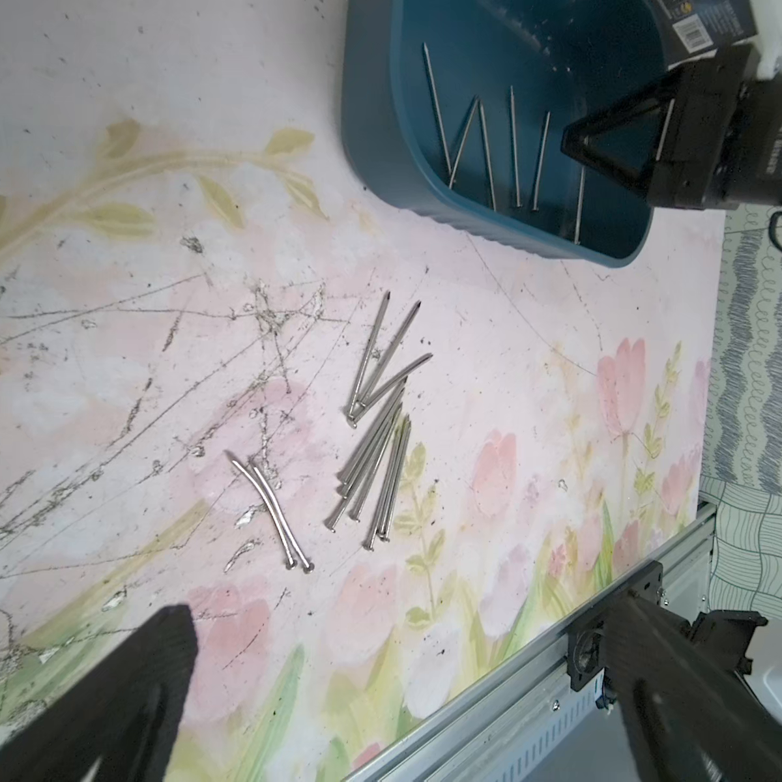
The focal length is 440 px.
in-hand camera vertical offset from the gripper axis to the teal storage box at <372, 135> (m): up 0.091
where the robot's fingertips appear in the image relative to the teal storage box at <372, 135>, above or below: below
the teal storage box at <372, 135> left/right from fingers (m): left 0.013
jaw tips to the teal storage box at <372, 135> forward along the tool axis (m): 0.169
